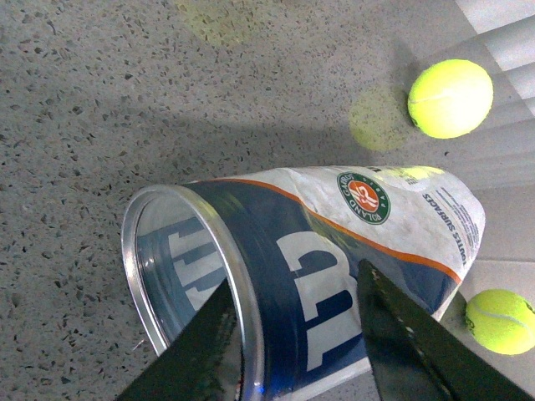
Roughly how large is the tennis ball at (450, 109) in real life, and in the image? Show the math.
True size: about 6.7 cm
Endpoints: (450, 59), (450, 138)
Size in pixels = 138 - 59 = 79 px
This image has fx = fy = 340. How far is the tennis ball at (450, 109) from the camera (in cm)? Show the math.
Depth = focal length * true size / size in pixels = 340 * 6.7 / 79 = 28.8 cm
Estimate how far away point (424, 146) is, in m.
0.335
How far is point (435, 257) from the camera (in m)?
0.145
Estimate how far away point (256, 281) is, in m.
0.080
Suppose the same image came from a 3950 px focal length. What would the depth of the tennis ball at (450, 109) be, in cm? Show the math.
Depth = focal length * true size / size in pixels = 3950 * 6.7 / 79 = 335.0 cm
